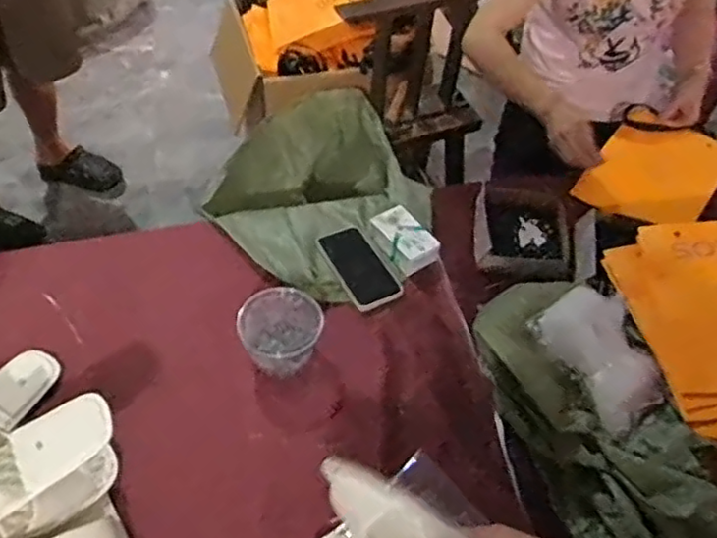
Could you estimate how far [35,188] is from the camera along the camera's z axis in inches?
90.50

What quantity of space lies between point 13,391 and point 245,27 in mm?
1358

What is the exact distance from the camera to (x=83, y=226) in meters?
1.981

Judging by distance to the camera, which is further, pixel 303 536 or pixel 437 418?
pixel 437 418

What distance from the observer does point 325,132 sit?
4.894 ft

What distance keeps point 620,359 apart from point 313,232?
0.533 meters

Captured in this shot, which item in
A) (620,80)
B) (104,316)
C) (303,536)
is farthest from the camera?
(620,80)

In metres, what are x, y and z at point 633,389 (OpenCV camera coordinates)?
(0.346, 0.152, 0.828)

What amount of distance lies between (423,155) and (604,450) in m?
1.361

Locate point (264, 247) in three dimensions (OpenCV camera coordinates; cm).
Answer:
(-15.6, -3.5, 109.4)

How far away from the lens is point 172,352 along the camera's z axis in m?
0.973

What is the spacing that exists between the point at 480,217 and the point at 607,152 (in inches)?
15.29

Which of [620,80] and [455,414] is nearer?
[455,414]

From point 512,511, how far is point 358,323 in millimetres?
351

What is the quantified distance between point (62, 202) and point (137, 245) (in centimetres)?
141.8

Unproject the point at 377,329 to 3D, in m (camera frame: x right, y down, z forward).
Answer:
(0.030, 0.094, 1.019)

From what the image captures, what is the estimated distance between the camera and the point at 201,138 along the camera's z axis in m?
2.267

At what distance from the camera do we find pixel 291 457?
2.865 feet

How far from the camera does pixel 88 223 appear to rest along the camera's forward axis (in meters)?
1.994

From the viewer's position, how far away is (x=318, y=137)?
4.909 feet

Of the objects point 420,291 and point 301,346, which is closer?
point 301,346

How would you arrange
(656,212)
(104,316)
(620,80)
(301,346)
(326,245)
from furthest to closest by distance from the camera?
(620,80) → (656,212) → (326,245) → (104,316) → (301,346)

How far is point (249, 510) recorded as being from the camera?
825 mm
